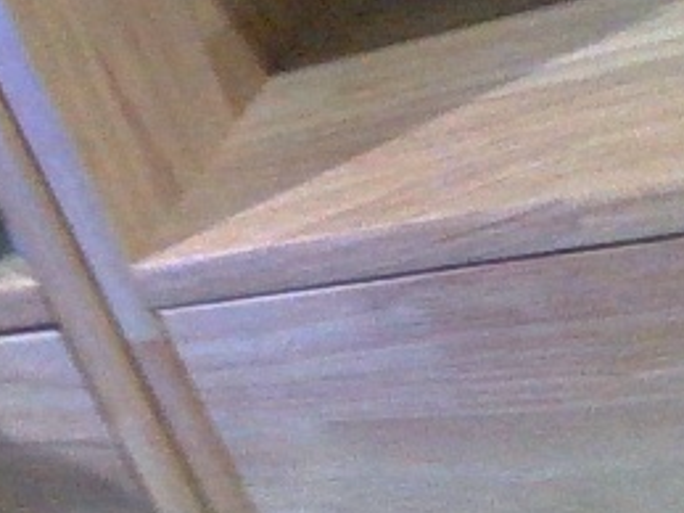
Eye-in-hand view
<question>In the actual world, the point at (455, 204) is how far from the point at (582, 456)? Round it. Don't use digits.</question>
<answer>Ten centimetres</answer>
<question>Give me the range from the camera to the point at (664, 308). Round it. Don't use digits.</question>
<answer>Thirty-two centimetres</answer>
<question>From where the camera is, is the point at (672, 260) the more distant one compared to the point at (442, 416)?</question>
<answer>No</answer>
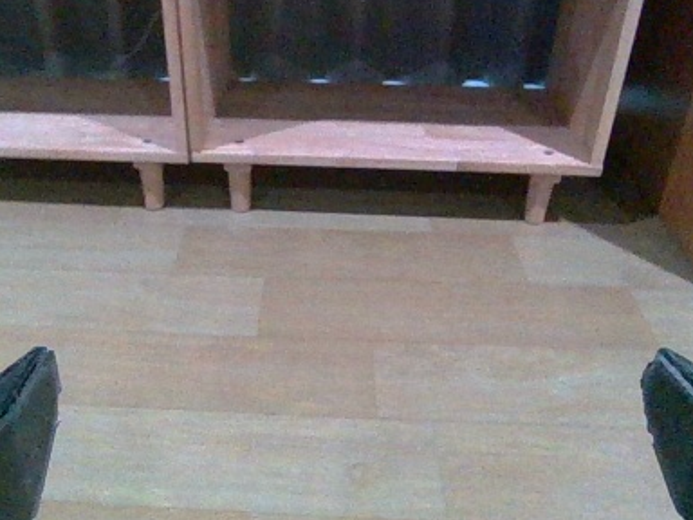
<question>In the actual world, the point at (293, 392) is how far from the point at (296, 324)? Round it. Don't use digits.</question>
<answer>Twelve centimetres</answer>
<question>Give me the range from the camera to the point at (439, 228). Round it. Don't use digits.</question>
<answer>One hundred fourteen centimetres</answer>
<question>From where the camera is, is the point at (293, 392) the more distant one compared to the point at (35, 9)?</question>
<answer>No</answer>
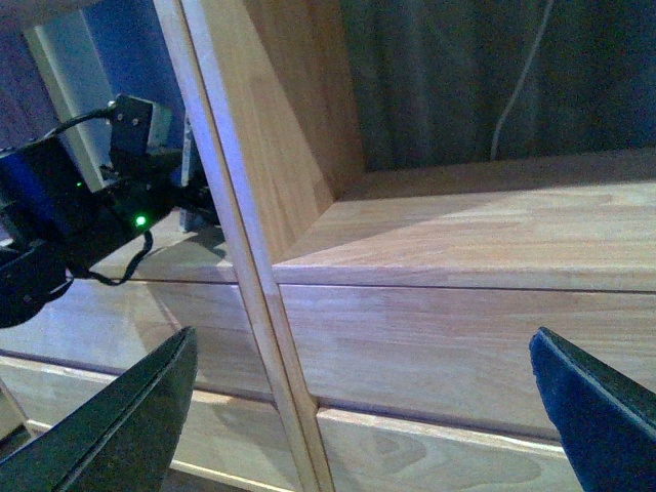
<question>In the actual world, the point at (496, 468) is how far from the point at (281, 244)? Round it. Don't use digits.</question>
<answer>Twenty-nine centimetres</answer>
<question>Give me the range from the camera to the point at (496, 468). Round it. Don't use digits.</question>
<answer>Thirty-eight centimetres</answer>
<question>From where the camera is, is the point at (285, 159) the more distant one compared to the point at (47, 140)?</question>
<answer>Yes</answer>
